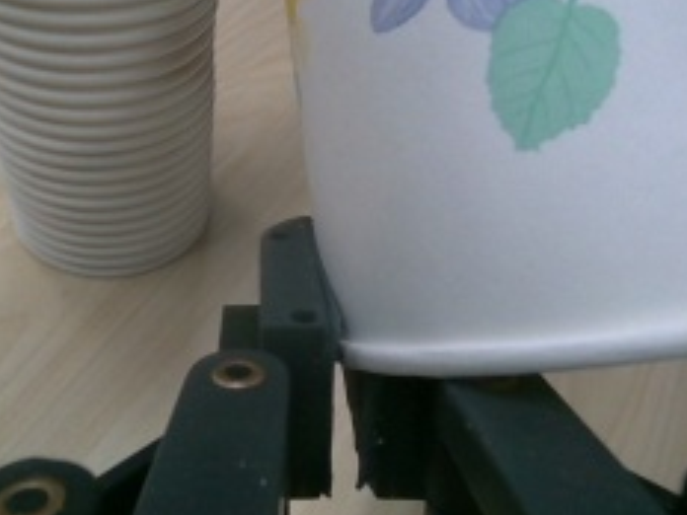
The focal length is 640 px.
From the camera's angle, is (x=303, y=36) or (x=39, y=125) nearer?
(x=303, y=36)

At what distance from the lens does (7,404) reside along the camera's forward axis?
0.174 metres

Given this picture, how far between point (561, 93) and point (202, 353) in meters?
0.151

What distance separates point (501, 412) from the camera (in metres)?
0.068

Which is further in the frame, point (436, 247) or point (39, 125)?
point (39, 125)

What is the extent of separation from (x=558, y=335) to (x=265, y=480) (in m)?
0.035

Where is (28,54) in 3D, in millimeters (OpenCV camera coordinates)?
(-77, -50, 147)

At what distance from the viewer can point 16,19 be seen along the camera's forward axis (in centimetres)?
14.0

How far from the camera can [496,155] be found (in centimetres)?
7.3

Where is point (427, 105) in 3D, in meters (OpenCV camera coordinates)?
(0.009, -0.018, 0.075)

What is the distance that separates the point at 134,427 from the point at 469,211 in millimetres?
137

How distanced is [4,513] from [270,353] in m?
0.034

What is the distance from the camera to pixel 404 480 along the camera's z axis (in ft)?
0.279

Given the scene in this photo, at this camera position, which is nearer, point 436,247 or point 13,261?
point 436,247

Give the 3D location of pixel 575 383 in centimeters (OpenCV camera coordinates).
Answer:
(7.3, 4.0, 21.7)

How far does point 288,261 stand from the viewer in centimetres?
9.3

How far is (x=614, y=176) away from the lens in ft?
0.232

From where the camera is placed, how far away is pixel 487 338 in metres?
0.074

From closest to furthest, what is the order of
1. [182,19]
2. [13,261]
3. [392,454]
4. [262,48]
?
[392,454] → [182,19] → [13,261] → [262,48]

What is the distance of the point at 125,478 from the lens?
0.064m

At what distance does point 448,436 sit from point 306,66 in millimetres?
51

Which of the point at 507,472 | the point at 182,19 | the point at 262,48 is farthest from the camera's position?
the point at 262,48

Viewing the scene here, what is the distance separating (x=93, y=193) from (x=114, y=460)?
0.076 meters
